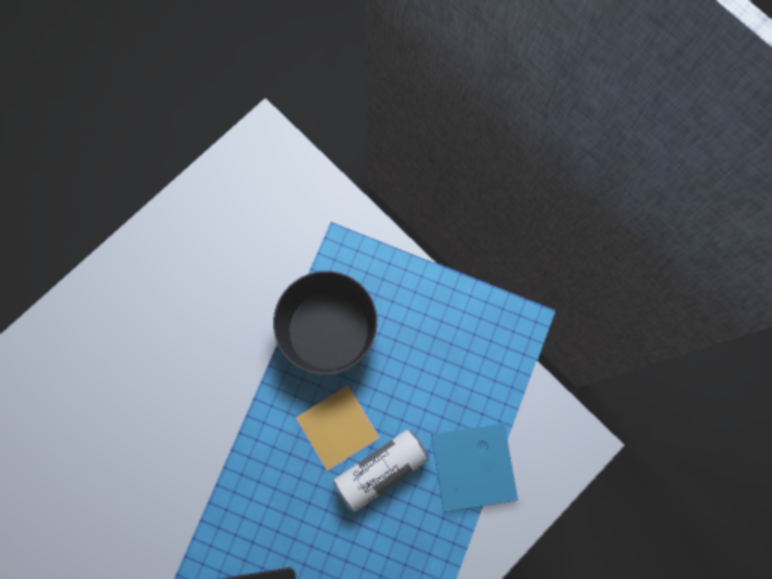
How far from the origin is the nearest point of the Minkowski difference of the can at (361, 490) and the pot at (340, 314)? 117 mm
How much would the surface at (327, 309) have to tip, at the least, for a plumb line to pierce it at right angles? 0°
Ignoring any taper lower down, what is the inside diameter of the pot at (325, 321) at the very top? 142 mm
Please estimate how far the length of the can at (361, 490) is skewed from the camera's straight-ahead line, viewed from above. 52°
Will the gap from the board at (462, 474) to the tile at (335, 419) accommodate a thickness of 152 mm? no
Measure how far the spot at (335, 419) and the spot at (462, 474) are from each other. 199 mm
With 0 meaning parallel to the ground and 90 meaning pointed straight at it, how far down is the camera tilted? 78°
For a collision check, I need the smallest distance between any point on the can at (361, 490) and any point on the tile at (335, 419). 19 mm
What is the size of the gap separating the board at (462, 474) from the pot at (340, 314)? 150 mm
